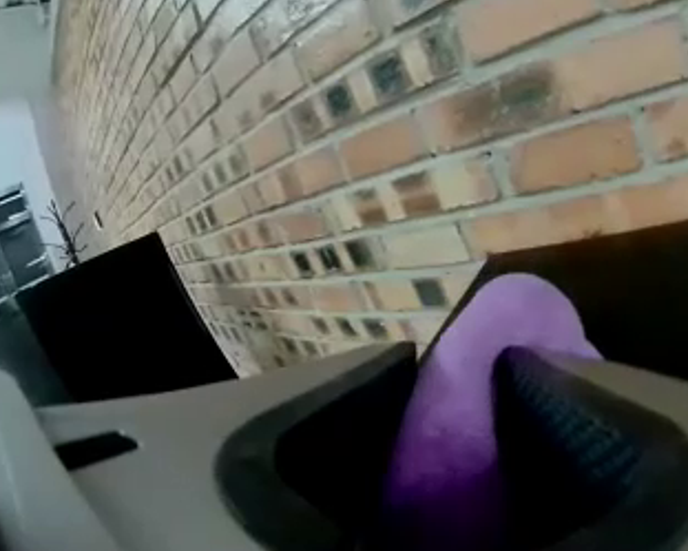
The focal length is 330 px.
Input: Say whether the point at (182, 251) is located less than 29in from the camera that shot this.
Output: no
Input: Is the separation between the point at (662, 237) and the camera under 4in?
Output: no
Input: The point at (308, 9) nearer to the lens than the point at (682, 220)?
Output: no
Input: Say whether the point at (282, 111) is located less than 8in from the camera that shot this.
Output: no
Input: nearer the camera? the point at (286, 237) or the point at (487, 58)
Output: the point at (487, 58)
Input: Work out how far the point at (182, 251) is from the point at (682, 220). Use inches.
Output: around 41.6in
